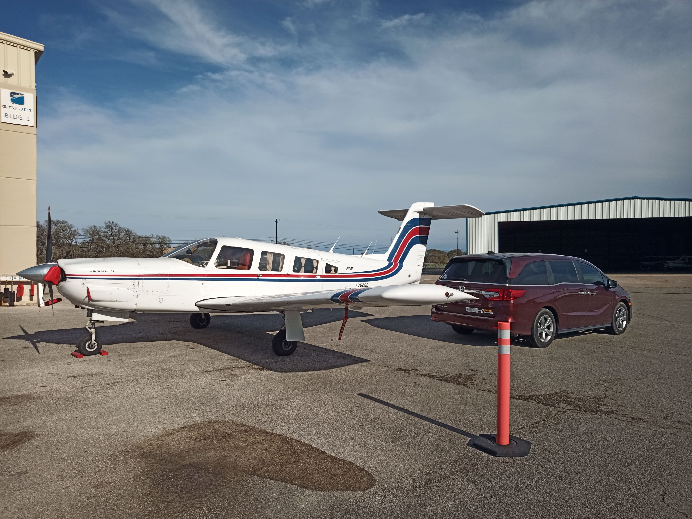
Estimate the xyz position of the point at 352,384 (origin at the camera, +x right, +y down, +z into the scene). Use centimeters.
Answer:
(9, 163, 568)

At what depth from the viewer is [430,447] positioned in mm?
3746

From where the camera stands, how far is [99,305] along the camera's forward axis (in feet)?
23.4

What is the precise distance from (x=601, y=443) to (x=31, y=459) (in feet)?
15.6

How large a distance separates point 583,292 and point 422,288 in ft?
16.4

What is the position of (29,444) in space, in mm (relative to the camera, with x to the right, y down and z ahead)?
(-2734, 1601, 3766)

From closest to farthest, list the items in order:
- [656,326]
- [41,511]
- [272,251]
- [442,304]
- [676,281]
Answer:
[41,511] < [442,304] < [272,251] < [656,326] < [676,281]

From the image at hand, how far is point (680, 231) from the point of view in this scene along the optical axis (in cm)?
4662

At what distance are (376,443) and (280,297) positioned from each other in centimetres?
395

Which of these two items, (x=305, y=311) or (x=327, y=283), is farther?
(x=327, y=283)

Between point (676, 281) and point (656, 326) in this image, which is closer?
point (656, 326)

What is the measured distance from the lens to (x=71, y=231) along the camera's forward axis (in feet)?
124

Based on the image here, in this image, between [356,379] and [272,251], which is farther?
[272,251]

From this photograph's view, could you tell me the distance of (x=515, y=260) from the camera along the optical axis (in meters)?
8.08

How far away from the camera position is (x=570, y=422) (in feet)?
14.2

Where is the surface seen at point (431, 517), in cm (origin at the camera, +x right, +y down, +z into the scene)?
(54, 161, 272)

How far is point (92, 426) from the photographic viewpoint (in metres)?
4.21

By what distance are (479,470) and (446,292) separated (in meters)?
2.31

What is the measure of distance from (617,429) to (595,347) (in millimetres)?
4328

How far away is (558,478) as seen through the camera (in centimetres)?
319

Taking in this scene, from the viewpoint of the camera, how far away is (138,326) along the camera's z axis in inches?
410

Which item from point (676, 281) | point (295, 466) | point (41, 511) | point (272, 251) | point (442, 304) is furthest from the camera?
point (676, 281)

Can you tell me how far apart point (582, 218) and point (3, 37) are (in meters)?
33.7
